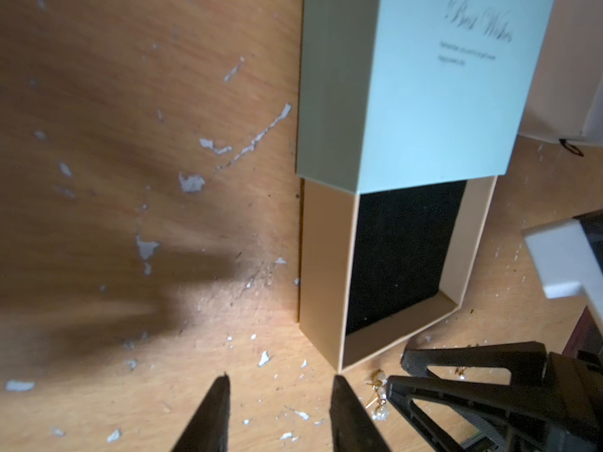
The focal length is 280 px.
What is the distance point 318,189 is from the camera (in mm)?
110

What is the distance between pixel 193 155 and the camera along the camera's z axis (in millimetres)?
92

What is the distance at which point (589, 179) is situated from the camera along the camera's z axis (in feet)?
1.108

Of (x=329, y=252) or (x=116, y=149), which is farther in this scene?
(x=329, y=252)

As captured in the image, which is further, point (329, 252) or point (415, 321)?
point (415, 321)

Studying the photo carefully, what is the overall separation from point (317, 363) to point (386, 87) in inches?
5.54

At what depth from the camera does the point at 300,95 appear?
0.353ft

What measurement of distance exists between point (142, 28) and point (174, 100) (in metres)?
0.019

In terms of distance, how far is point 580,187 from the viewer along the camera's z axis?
12.91 inches

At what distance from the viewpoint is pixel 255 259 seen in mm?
121

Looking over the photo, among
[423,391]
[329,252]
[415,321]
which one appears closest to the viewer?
[329,252]

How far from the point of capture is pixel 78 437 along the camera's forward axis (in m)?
0.097

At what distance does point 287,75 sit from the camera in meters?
0.104

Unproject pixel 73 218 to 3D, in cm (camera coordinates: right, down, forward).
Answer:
(-6.9, -0.2, 7.7)

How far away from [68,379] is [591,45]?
294 mm

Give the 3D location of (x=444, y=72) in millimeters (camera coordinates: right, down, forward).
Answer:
(46, -47, 98)

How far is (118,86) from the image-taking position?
0.245 feet

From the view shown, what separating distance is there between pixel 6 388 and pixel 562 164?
39.8 cm

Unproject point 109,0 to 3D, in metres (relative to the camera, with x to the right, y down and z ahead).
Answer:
(-0.050, -0.056, 0.068)

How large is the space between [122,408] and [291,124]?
0.126 m

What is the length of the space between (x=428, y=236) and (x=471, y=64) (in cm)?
8.6

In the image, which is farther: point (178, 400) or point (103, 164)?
point (178, 400)

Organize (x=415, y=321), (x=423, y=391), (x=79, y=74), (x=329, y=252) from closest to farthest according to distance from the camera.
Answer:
(x=79, y=74) < (x=329, y=252) < (x=415, y=321) < (x=423, y=391)
